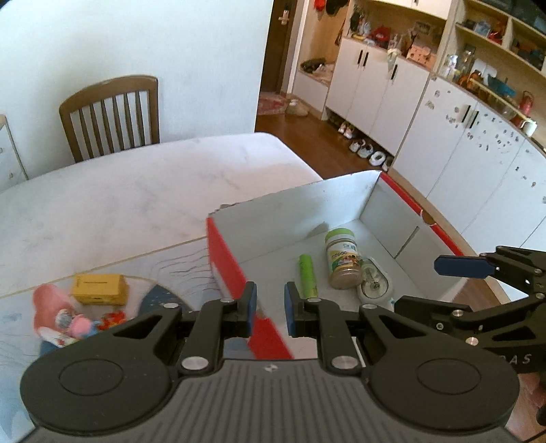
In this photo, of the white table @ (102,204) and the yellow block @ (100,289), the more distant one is the white table.
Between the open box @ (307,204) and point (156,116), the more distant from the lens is point (156,116).
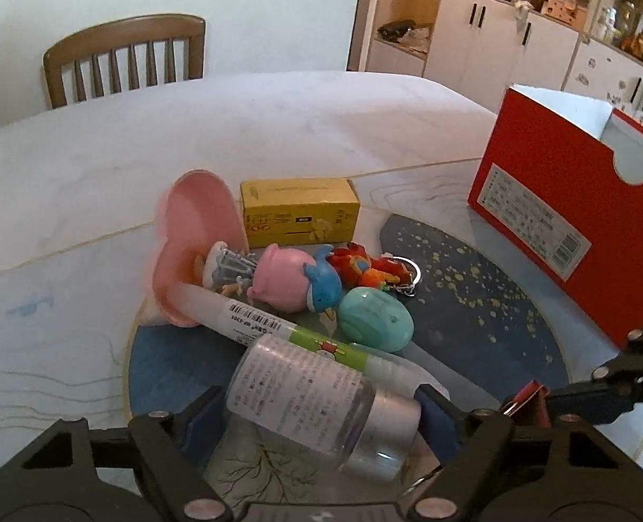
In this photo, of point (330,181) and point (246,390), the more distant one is point (330,181).
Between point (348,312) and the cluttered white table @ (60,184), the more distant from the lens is the cluttered white table @ (60,184).
